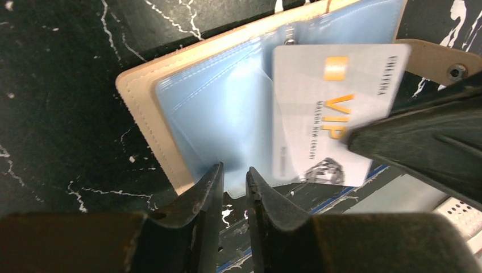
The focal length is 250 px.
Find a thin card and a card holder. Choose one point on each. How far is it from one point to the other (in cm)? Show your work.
Thin card: at (337, 79), depth ~ 11.0 cm
Card holder: at (210, 126), depth ~ 12.5 cm
Difference in the image plane ~ 6.2 cm
Depth difference = 12.5 - 11.0 = 1.5 cm
Distance = sqrt(difference in the image plane**2 + depth difference**2) = sqrt(6.2**2 + 1.5**2) = 6.4 cm
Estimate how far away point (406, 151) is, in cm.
11.6
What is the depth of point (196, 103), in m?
0.11
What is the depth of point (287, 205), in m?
0.08
